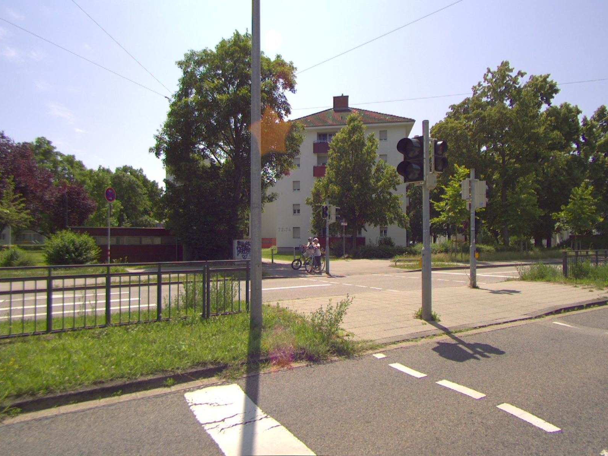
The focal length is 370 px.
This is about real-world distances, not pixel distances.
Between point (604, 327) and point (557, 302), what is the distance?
5.22 feet

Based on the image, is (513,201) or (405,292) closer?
(405,292)

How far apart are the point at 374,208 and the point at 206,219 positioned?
618 inches

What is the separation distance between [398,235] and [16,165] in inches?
1425

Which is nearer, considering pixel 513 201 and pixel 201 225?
pixel 201 225

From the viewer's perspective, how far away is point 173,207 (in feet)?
68.1

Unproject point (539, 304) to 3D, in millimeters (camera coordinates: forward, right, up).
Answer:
(7547, 4626, -1452)

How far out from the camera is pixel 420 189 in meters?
6.60

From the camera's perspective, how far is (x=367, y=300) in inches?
302

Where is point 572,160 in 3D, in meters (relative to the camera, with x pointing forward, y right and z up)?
(42.94, 29.90, 7.19)

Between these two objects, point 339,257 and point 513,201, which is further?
point 513,201

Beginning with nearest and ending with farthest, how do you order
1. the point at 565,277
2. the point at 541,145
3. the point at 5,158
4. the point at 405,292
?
the point at 405,292
the point at 565,277
the point at 5,158
the point at 541,145

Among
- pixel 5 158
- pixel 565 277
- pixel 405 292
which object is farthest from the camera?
pixel 5 158

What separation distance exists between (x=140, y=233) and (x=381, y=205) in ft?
59.6

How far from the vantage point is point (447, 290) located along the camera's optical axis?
9.16 meters

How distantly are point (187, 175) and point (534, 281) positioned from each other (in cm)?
1665

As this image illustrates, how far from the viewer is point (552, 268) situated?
1192cm

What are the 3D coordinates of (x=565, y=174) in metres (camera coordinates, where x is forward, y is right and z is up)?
(40.24, 27.28, 5.37)

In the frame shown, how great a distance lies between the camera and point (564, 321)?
6509mm

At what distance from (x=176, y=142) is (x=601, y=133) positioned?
51418 mm

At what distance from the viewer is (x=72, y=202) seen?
1129 inches

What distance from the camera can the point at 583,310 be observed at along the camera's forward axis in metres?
7.53

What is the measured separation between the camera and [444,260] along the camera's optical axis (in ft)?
70.1
